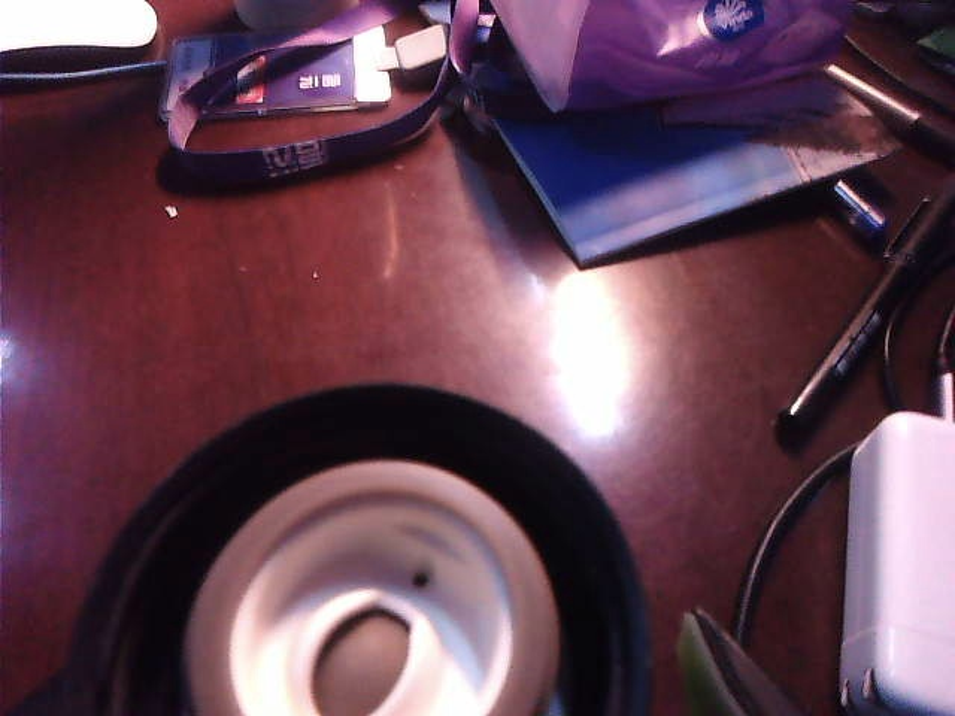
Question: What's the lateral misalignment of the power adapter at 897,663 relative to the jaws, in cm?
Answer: The off-center distance of the power adapter at 897,663 from the gripper centerline is 9.9 cm to the right.

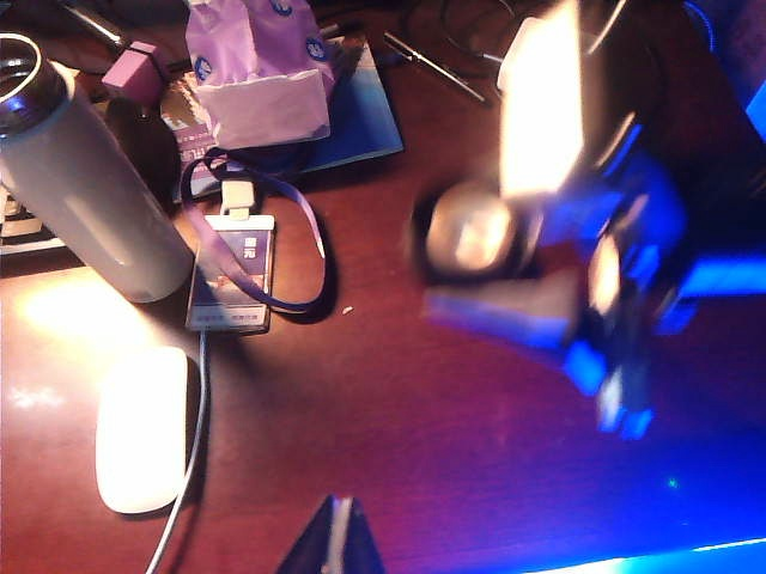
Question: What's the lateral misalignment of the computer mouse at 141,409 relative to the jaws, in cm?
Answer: The off-center distance of the computer mouse at 141,409 from the gripper centerline is 16.5 cm to the left.

